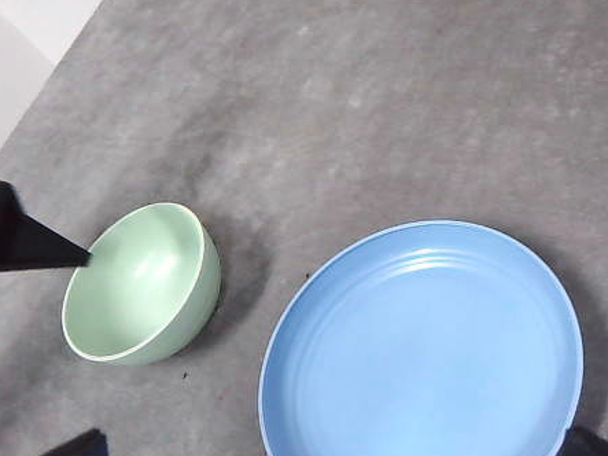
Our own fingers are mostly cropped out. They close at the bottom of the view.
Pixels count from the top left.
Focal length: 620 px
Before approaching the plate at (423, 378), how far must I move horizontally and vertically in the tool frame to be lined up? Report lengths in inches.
2.1 in to the right, 4.3 in down.
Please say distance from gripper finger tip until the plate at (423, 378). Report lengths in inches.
Roughly 10.2 in.
